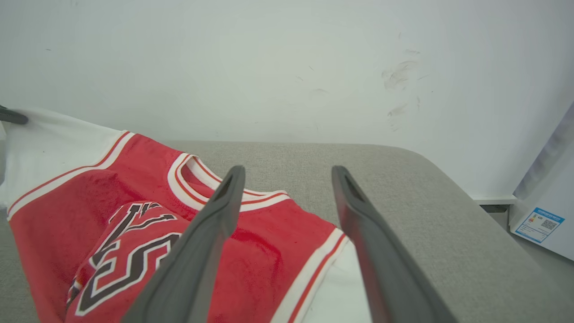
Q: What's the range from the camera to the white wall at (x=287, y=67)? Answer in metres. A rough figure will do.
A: 0.51 m
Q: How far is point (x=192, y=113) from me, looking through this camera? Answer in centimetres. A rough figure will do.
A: 56 cm
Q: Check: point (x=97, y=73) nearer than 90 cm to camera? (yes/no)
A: yes
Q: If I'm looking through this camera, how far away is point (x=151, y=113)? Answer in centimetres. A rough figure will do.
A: 56 cm
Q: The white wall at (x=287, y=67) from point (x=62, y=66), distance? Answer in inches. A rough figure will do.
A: 21 in
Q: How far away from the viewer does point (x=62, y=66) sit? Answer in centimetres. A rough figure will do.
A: 50 cm
